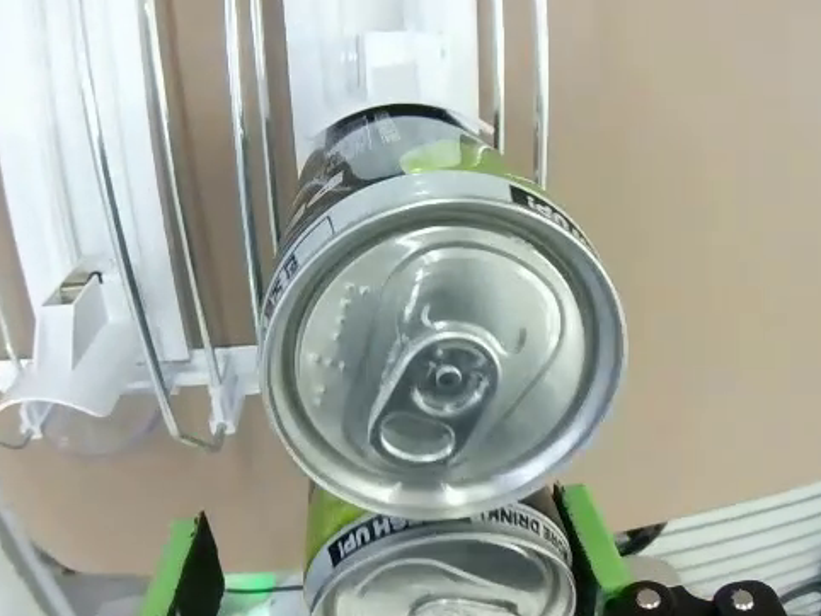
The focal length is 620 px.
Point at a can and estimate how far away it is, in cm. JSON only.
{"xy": [443, 342], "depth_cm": 8.6}
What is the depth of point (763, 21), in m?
0.19
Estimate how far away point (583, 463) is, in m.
0.28
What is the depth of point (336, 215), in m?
0.08
